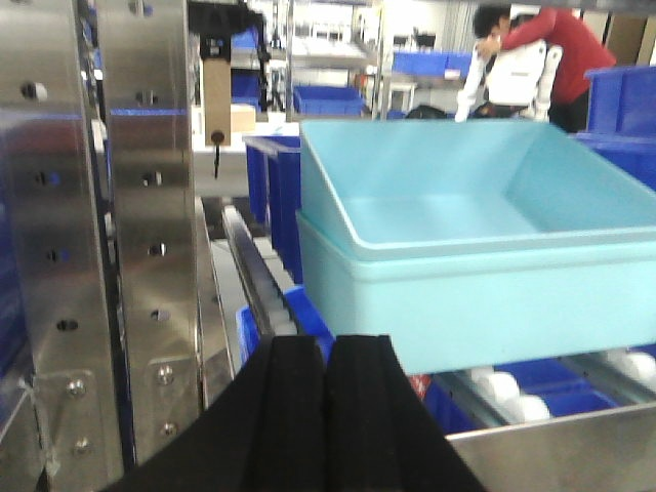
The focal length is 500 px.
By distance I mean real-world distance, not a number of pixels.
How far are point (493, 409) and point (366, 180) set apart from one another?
11.32 inches

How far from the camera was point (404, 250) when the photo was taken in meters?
0.37

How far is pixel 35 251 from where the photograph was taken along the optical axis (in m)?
0.31

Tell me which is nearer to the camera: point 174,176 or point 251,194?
point 174,176

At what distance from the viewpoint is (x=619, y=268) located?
429mm

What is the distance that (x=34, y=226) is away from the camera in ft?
1.00

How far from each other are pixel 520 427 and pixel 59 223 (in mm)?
326

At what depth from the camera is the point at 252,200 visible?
779 mm

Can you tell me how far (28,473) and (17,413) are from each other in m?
0.05

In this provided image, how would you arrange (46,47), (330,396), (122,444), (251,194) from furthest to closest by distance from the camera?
(251,194)
(122,444)
(46,47)
(330,396)

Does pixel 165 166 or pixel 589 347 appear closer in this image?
pixel 165 166

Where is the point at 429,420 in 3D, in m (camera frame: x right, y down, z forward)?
(0.019, 0.034, 0.087)

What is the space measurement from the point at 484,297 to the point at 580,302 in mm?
95

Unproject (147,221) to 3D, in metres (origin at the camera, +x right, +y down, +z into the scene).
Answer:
(-0.110, -0.001, 0.330)

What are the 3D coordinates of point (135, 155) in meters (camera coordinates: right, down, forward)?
(-0.111, -0.042, 0.315)

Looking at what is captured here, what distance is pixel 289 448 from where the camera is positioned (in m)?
0.08

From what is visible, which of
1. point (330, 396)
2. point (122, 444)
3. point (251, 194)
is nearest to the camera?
point (330, 396)

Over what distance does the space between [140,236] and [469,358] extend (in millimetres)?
279

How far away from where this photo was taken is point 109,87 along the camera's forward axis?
298 mm

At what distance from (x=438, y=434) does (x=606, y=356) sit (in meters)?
0.52

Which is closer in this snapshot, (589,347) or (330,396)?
(330,396)

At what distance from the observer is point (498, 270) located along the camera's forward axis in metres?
0.40

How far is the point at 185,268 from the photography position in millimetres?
352
